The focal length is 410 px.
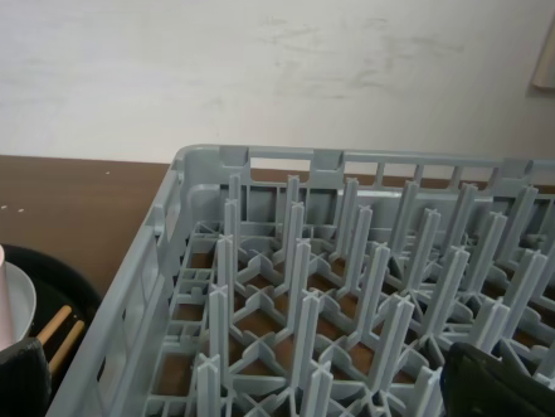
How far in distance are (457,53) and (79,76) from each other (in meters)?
0.50

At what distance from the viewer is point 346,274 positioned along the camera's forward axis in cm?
36.4

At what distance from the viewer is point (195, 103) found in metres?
0.57

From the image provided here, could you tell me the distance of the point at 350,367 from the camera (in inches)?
11.27

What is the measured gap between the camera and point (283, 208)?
41.2 cm

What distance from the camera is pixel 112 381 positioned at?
0.650 ft

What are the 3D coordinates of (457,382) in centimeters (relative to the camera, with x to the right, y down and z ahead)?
(3.9, 3.8, 9.2)

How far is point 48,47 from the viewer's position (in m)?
0.54

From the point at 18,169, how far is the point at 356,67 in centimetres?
50.1

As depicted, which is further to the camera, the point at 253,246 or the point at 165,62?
the point at 165,62

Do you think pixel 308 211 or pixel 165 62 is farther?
pixel 165 62

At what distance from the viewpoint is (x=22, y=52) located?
1.777 ft

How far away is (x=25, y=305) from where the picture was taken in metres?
0.31

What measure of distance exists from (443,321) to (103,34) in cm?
52.5

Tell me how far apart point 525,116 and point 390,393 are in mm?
453

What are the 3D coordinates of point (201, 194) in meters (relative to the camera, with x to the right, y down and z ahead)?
(-0.077, -0.014, 0.408)

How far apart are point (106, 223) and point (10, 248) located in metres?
0.10

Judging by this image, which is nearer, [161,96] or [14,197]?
[14,197]

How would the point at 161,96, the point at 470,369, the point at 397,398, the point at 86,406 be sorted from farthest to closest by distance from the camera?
the point at 161,96
the point at 397,398
the point at 86,406
the point at 470,369

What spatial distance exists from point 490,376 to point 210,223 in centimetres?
35.5

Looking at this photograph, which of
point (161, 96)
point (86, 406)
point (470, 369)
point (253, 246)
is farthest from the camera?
point (161, 96)

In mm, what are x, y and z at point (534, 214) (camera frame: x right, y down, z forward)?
(257, 6, 434)

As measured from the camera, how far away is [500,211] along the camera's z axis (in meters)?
0.43
